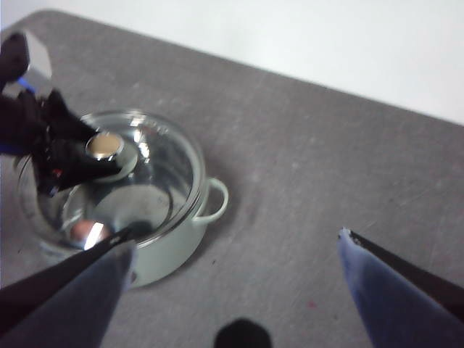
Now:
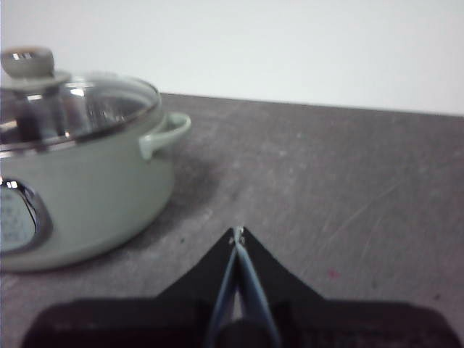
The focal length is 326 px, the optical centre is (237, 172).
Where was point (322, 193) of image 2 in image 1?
[319, 222]
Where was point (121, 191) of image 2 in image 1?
[178, 251]
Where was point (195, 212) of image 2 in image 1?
[222, 233]
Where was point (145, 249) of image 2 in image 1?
[189, 269]
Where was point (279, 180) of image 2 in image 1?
[288, 202]
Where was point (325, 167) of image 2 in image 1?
[327, 188]
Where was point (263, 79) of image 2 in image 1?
[290, 55]
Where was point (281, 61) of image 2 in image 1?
[311, 43]
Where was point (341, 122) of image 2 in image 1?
[353, 123]
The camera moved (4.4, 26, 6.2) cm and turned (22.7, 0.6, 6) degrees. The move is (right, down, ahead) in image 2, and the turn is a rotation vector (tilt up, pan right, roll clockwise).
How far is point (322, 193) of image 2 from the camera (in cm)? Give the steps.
Same point in image 1: (319, 222)
Lens distortion: small
Without the rotation = (319, 222) rotated by (-22.7, -0.6, -6) degrees = (340, 360)
Shift in y = 360 − 193 = 167 px
Pixels from centre = 360 − 172 = 188 px
Depth = (focal length × move down − pixels from centre × move ahead) ÷ shift = (326 × 26 − 188 × 6.2) ÷ 167 = (8476 − 1165.6) ÷ 167 = 7310.4 ÷ 167 = 43.8 cm
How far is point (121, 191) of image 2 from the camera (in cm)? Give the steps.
Same point in image 1: (178, 251)
Lens distortion: small
Without the rotation = (178, 251) rotated by (-22.7, -0.6, -6) degrees = (180, 420)
Shift in y = 420 − 191 = 229 px
Pixels from centre = 420 − 172 = 248 px
Depth = (focal length × move down − pixels from centre × move ahead) ÷ shift = (326 × 26 − 248 × 6.2) ÷ 229 = (8476 − 1537.6) ÷ 229 = 6938.4 ÷ 229 = 30.3 cm
